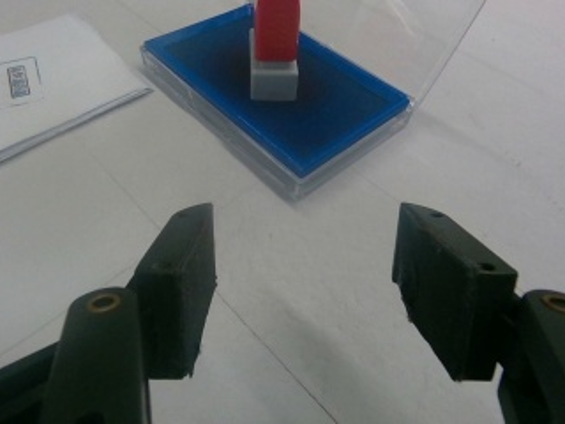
Q1. Less than 26 cm from the camera: is that where the red-and-grey stamp seen at (278, 46) is?
A1. yes

Q2. Pixel (334, 311) to pixel (76, 257), how far (cm)?
A2. 10.5

Q3. Is pixel (23, 27) in front of pixel (76, 257), as seen from the camera?
A3. no

Q4. Do you think pixel (27, 191) or pixel (210, 338) is closer to the camera?
A4. pixel (210, 338)

Q5. I'd like to know the distance between pixel (210, 338) and pixel (23, 27). [cm]
A5. 25.1

Q6. Distance of pixel (334, 311) from the lens (cm)?
A6. 14.7

Q7. Is the separation between pixel (394, 400) and the camera under 6.2 cm?
A7. no

